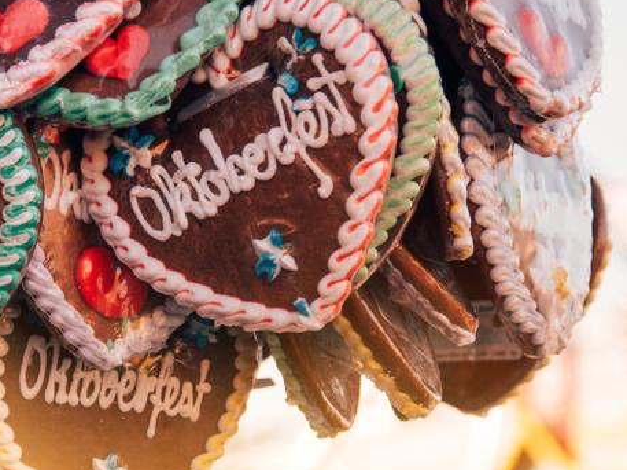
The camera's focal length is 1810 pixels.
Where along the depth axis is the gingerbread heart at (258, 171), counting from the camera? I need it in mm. 809 millimetres.
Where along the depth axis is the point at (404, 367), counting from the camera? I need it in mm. 868 millimetres.
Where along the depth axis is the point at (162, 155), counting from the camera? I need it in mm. 824 millimetres.
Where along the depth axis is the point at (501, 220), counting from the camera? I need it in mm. 847 millimetres.
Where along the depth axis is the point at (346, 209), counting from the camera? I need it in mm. 791 millimetres.
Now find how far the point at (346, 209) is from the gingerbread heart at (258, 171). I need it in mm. 45 millimetres.
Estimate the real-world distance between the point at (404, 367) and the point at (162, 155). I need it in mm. 157 millimetres.
